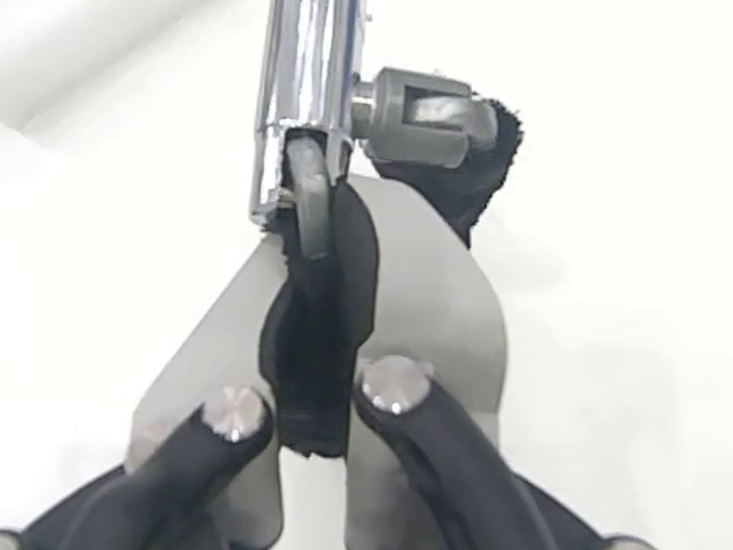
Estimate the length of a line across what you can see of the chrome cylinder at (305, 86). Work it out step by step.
Physical span ≈ 1.7 cm
Endpoints: (261, 81), (352, 93)
Span in the image = √((352 − 261)² + (93 − 81)²) = 92 px
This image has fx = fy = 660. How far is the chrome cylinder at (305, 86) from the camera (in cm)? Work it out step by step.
Depth = focal length × physical span ÷ span in the image = 660 × 1.7 ÷ 92 = 12.2 cm
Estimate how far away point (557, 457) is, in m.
0.276
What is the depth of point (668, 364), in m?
0.278
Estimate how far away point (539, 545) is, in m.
0.068
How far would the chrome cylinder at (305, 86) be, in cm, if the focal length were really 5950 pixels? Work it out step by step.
Depth = focal length × physical span ÷ span in the image = 5950 × 1.7 ÷ 92 = 109.9 cm
